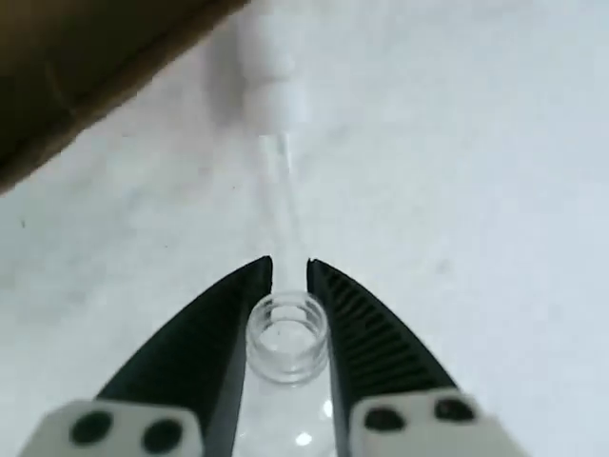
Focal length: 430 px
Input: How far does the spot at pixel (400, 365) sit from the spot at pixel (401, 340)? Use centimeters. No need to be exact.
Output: 1 centimeter
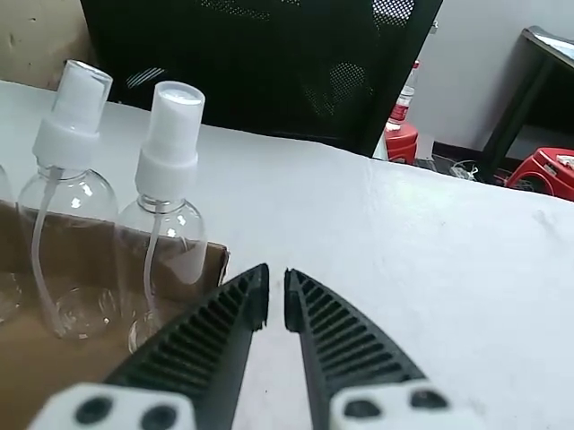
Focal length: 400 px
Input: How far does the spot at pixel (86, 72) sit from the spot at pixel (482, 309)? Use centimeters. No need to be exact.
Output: 33 centimeters
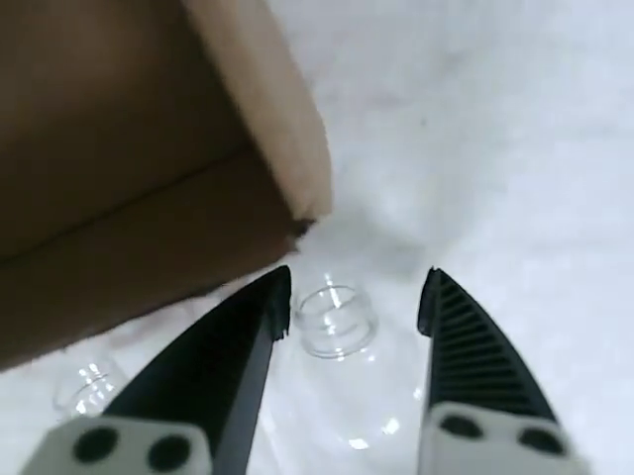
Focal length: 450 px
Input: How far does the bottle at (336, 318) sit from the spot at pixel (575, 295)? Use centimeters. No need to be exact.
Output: 7 centimeters
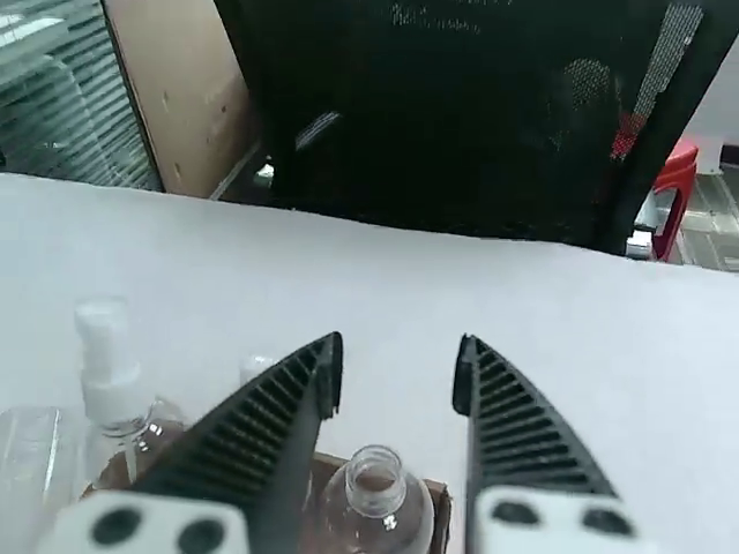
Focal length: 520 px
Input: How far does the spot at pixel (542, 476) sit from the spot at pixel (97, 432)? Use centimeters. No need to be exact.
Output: 19 centimeters
